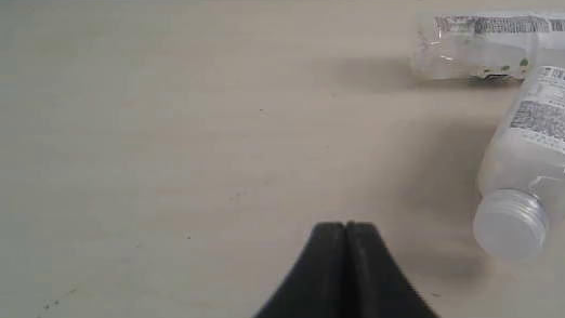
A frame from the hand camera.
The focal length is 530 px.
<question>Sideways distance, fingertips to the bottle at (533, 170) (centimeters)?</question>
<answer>Right 11.4 cm</answer>
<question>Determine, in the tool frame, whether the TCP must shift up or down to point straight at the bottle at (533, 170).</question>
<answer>Down</answer>
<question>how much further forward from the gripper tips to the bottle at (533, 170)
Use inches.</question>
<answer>Approx. 7.7 in</answer>
